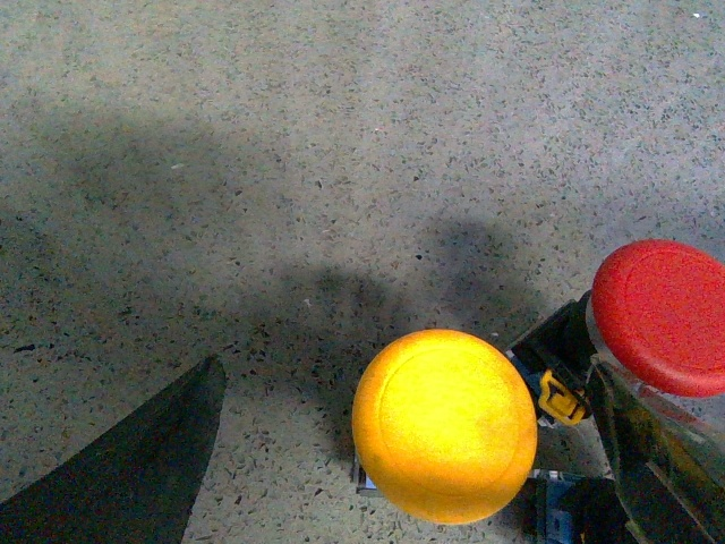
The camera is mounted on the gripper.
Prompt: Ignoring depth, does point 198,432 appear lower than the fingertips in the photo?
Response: Yes.

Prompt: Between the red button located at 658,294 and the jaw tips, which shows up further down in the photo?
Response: The jaw tips are further down in the photo.

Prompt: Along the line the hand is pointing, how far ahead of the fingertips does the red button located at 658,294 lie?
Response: It's 0.8 centimetres.

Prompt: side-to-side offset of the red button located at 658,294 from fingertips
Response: Best guess: 5.7 centimetres to the right.

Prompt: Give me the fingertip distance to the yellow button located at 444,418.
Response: It measures 1.8 centimetres.

